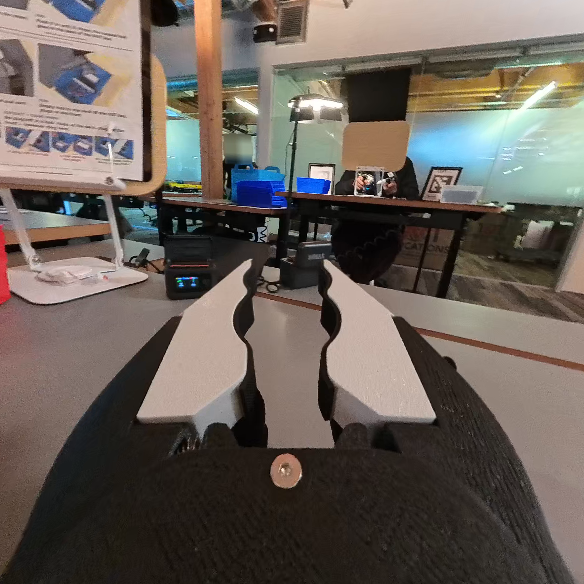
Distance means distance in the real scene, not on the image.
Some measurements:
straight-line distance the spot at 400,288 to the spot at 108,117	2834 mm
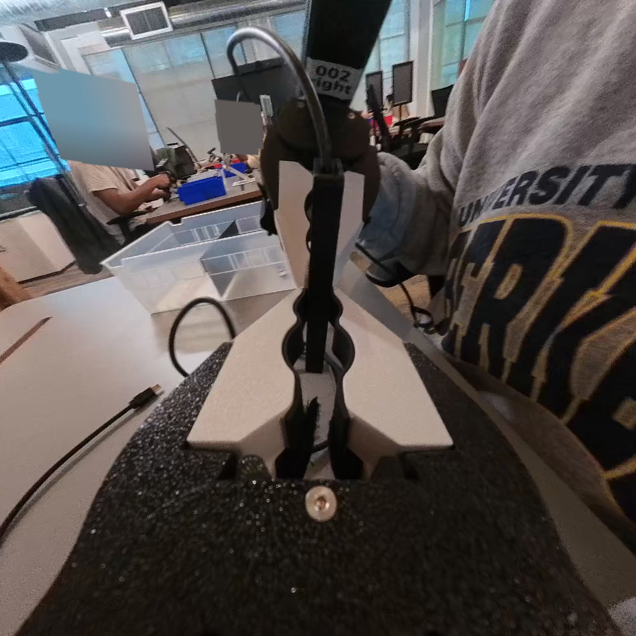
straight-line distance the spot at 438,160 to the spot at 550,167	177 mm
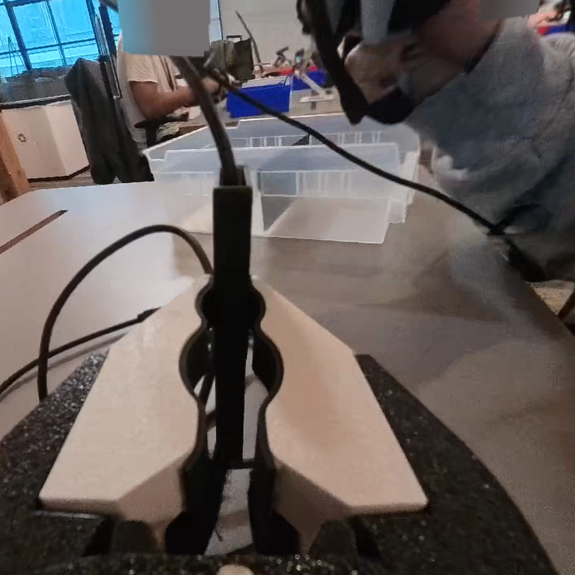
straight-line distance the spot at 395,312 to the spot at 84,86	2185 mm
